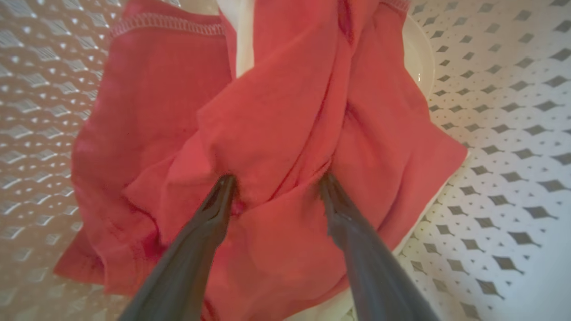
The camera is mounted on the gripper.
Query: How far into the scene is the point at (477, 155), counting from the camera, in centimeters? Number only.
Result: 12.1
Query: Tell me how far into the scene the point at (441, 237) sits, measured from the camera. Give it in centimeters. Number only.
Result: 12.1
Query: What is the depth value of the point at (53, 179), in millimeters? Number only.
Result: 111
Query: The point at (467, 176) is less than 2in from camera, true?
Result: nope
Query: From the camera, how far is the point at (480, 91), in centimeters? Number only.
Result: 12.5
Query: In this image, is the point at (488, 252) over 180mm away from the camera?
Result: nope
